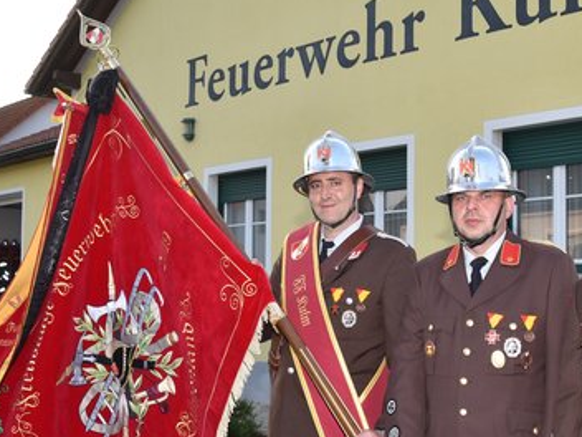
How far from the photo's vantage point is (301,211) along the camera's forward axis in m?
10.1

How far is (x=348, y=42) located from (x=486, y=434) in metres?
7.45

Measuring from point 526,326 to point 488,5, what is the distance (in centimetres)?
604

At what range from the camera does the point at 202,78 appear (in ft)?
38.3

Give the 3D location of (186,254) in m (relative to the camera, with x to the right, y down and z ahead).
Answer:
(-0.39, 0.13, 3.09)

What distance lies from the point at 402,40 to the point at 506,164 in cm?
638

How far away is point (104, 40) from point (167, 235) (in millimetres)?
727

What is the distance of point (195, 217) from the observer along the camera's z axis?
10.1ft

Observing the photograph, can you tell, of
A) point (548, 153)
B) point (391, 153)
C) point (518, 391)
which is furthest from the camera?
point (391, 153)

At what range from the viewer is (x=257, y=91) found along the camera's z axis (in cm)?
1081

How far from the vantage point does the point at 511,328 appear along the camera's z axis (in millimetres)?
2734

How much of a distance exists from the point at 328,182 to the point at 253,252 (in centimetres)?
786

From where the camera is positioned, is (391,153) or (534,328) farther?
(391,153)

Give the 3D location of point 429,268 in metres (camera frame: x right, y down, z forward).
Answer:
(0.51, 0.19, 3.02)

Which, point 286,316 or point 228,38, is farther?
point 228,38

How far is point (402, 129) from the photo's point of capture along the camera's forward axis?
29.2 feet

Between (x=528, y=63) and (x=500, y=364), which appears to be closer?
(x=500, y=364)

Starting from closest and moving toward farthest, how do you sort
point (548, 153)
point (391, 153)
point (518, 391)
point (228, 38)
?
point (518, 391), point (548, 153), point (391, 153), point (228, 38)

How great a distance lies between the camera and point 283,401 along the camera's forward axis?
3248 mm

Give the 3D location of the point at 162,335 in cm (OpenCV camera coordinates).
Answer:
(-48, 44, 309)

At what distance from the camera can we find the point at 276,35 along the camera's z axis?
34.7ft

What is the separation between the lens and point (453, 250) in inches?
118

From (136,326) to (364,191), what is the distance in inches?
41.7
